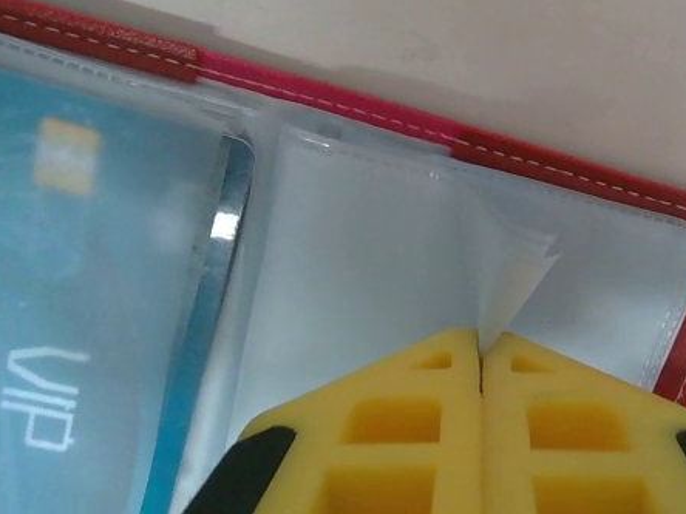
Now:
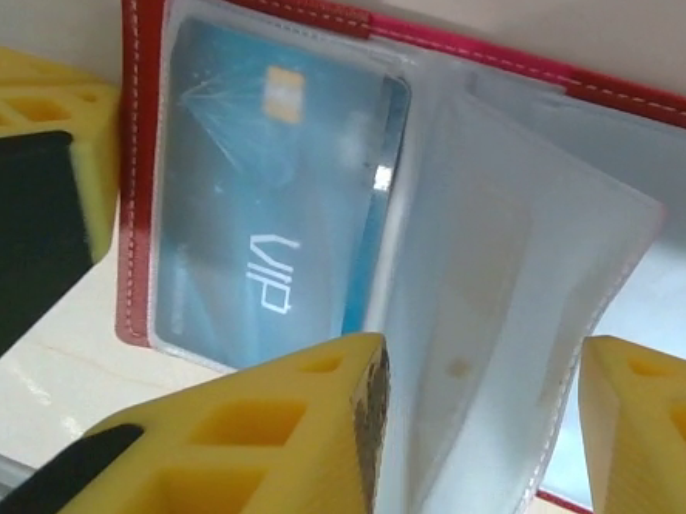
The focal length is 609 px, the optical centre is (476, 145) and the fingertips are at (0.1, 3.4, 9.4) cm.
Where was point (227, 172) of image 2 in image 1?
out of view
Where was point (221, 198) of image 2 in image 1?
out of view
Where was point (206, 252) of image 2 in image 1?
out of view
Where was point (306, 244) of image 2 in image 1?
[100, 355]
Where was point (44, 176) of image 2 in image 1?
out of view
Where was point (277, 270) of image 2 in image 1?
[53, 395]
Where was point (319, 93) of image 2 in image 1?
[123, 156]
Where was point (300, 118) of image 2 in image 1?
[93, 189]
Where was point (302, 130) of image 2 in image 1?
[95, 205]
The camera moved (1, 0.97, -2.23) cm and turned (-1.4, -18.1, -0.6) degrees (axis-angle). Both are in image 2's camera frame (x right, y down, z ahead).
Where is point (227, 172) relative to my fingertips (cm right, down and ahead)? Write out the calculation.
Match in image 1: out of view, so can't triangulate
Depth by eye: about 13.9 cm
Right of the camera = (x - centre x) * depth / focal length = (227 - 476) * 13.9 / 609 = -5.7 cm
Down from the camera = (y - centre y) * depth / focal length = (172 - 145) * 13.9 / 609 = 0.6 cm
Offset = (right, down, depth) - fingertips = (-5.7, 0.6, 13.9) - (0.1, 3.4, 9.4) = (-5.8, -2.8, 4.5) cm
Between the fingers? no
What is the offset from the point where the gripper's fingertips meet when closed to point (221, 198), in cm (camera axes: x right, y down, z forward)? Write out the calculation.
Match in image 1: out of view, so can't triangulate
Depth by eye: about 14.2 cm
Right of the camera = (x - centre x) * depth / focal length = (221 - 476) * 14.2 / 609 = -5.9 cm
Down from the camera = (y - centre y) * depth / focal length = (198 - 145) * 14.2 / 609 = 1.2 cm
Offset = (right, down, depth) - fingertips = (-5.9, 1.2, 14.2) - (0.1, 3.4, 9.4) = (-6.0, -2.2, 4.8) cm
Between the fingers? no
